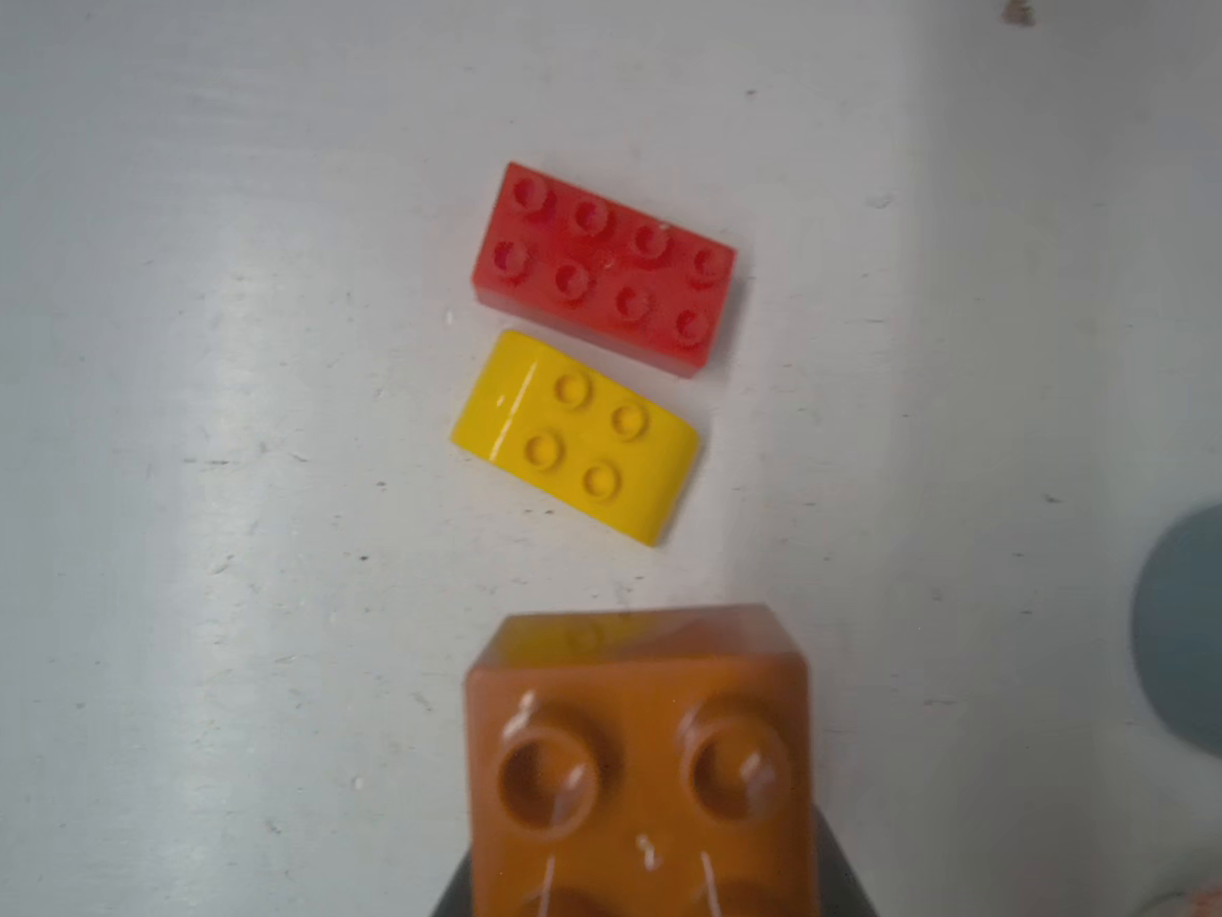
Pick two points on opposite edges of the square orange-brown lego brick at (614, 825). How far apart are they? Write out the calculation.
Actual span ~ 3.3 cm
Opposite edges: (471, 831), (812, 817)
Span in pixels = sqrt((812 - 471)**2 + (831 - 817)**2) = 341 px
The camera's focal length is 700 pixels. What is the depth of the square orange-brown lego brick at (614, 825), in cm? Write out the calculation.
Distance = focal length * actual span / span in pixels = 700 * 3.3 / 341 = 6.8 cm
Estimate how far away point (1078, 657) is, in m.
0.214
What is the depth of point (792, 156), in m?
0.212
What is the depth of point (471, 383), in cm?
19.5
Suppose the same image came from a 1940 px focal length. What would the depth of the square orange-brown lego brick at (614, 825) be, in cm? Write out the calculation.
Distance = focal length * actual span / span in pixels = 1940 * 3.3 / 341 = 18.8 cm
